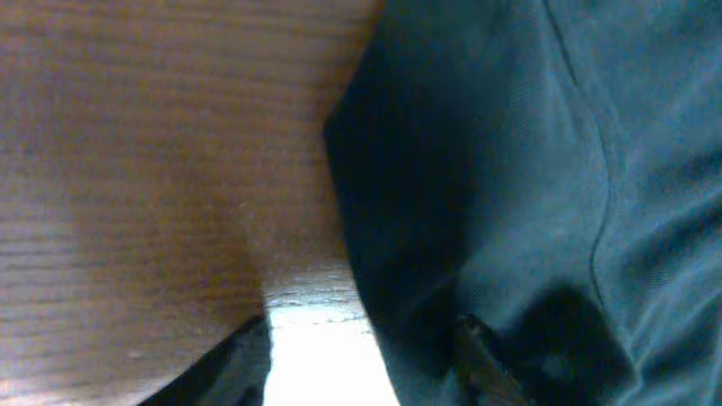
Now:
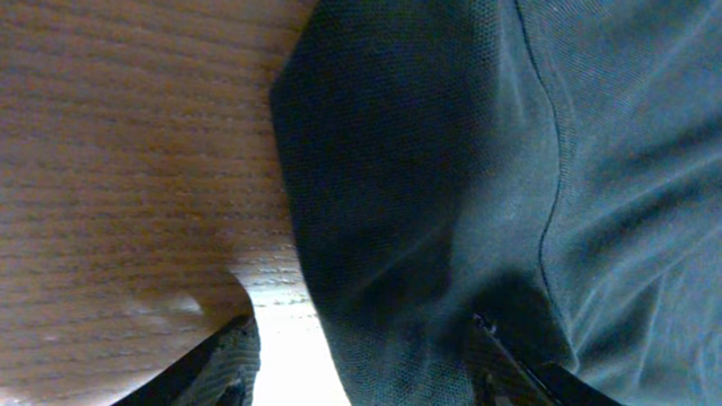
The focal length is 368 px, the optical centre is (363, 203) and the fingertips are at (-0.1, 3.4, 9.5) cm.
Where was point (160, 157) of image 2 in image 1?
[224, 189]
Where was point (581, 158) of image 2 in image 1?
[631, 168]
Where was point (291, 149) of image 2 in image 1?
[342, 176]
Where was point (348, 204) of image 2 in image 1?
[401, 226]
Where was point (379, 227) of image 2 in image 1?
[431, 247]
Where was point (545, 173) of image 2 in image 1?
[595, 185]
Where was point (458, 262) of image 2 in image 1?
[508, 277]
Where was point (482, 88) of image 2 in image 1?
[527, 110]
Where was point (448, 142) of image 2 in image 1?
[496, 165]
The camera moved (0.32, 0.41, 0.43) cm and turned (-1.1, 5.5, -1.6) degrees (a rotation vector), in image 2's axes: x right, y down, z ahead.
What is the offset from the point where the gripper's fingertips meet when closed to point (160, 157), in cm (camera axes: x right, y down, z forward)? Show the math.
Same point in image 1: (224, 189)
Lens distortion: small
With the camera's turn undone = (224, 189) rotated by (1.1, -5.5, 1.6) degrees = (182, 177)
Shift in x = 182 - 160 = 22 px
Pixels from centre = 182 - 363 = -181 px
Depth = (focal length * move right - pixels from centre * move ahead) / shift = (368 * 0.32 - (-181) * 0.43) / 22 = (117.76 - (-77.83)) / 22 = 195.59 / 22 = 8.9 cm
Right of the camera = (x - centre x) * depth / focal length = (160 - 363) * 8.9 / 368 = -4.9 cm
Down from the camera = (y - centre y) * depth / focal length = (157 - 203) * 8.9 / 368 = -1.1 cm
Offset = (right, down, depth) - fingertips = (-4.9, -1.1, 8.9) - (-0.1, 3.4, 9.5) = (-4.8, -4.5, -0.6) cm
Between the fingers? no
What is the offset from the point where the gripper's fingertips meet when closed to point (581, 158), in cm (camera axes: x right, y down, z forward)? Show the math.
Same point in image 1: (631, 168)
Lens distortion: small
With the camera's turn undone = (631, 168) rotated by (1.1, -5.5, 1.6) degrees = (582, 170)
Shift in y = 170 - 158 = 12 px
Pixels from centre = 170 - 203 = -33 px
Depth = (focal length * move down - pixels from centre * move ahead) / shift = (368 * 0.41 - (-33) * 0.43) / 12 = (150.88 - (-14.19)) / 12 = 165.07 / 12 = 13.8 cm
Right of the camera = (x - centre x) * depth / focal length = (581 - 363) * 13.8 / 368 = 8.2 cm
Down from the camera = (y - centre y) * depth / focal length = (158 - 203) * 13.8 / 368 = -1.7 cm
Offset = (right, down, depth) - fingertips = (8.2, -1.7, 13.8) - (-0.1, 3.4, 9.5) = (8.3, -5.1, 4.3) cm
Between the fingers? no
